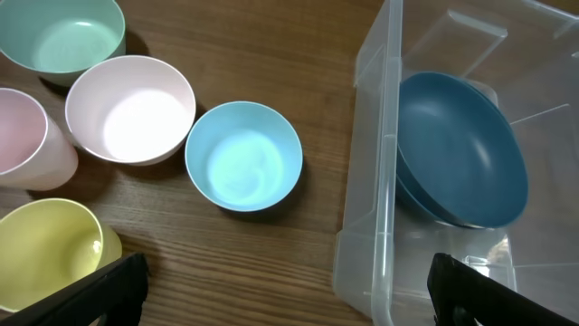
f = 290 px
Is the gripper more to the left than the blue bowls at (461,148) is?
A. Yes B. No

A

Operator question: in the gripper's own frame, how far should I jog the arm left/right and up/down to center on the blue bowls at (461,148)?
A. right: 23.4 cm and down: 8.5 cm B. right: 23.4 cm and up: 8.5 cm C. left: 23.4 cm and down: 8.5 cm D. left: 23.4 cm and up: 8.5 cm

A

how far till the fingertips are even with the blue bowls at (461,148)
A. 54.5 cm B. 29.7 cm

B

